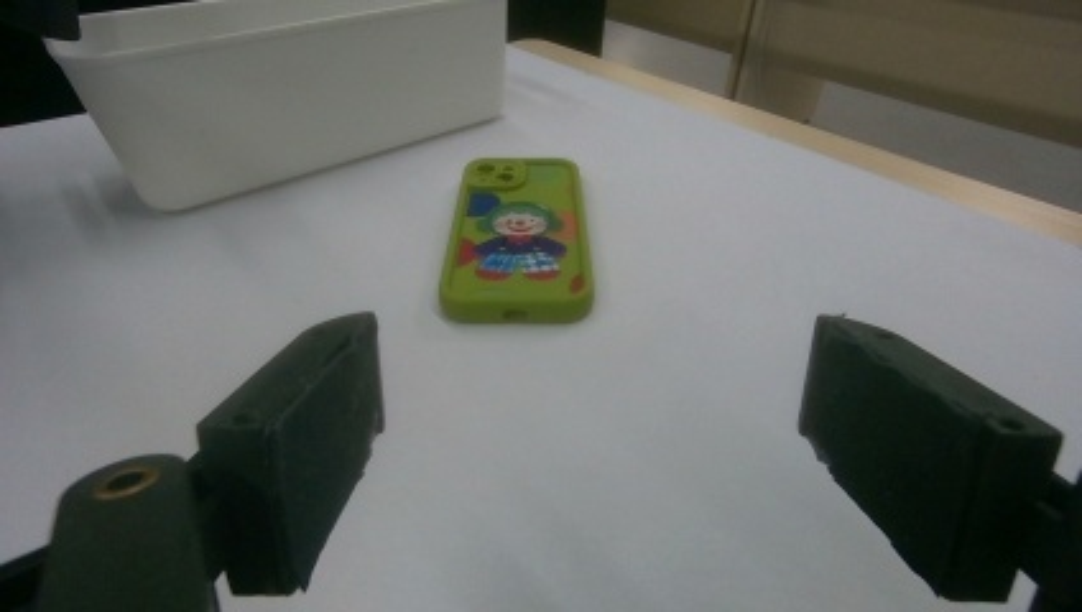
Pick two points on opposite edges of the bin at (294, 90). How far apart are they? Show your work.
Actual size ≈ 26.2 cm
Edges: (85, 105), (501, 105)
Apparent size = 501 − 85 = 416 px
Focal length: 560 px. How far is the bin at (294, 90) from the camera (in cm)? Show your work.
Distance from the camera = focal length × actual size ÷ apparent size = 560 × 26.2 ÷ 416 = 35.3 cm
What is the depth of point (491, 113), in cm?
44.1
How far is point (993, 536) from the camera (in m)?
0.063
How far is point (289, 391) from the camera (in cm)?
7.0
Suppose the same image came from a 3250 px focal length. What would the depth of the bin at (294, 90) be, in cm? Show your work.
Distance from the camera = focal length × actual size ÷ apparent size = 3250 × 26.2 ÷ 416 = 204.7 cm
